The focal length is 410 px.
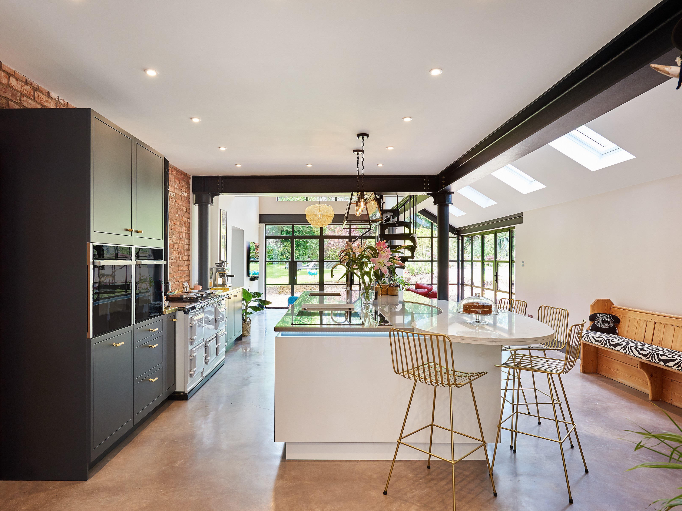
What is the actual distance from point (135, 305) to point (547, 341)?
2841 mm

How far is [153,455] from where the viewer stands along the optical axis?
2834mm

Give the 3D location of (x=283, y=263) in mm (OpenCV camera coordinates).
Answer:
(-1587, 210, 11218)

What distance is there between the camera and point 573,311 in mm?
5657

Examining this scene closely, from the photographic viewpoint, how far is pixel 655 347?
4.03 m

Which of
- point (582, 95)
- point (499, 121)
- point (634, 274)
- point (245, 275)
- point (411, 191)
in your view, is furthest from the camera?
point (245, 275)

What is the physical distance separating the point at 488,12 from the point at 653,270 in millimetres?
3588

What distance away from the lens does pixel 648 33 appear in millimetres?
2264

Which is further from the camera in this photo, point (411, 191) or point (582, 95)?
point (411, 191)

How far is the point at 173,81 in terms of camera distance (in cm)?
294

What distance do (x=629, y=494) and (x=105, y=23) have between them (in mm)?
4038

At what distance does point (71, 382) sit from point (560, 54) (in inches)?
144

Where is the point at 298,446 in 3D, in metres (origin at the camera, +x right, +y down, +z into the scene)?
(-0.30, 1.32, 2.83)

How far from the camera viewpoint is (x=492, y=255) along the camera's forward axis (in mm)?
8785

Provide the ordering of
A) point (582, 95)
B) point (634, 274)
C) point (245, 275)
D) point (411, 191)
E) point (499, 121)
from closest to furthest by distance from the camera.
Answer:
1. point (582, 95)
2. point (499, 121)
3. point (634, 274)
4. point (411, 191)
5. point (245, 275)

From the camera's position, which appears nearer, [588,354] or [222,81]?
[222,81]

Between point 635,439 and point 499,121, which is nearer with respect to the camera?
point 635,439

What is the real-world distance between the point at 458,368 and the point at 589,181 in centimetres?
353

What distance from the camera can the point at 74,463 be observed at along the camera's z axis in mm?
2490

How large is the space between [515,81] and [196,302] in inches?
138

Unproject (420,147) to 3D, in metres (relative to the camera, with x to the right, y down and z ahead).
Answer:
(0.88, -1.20, 4.59)

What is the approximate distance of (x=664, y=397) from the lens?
13.2 ft

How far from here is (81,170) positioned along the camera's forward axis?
249 cm
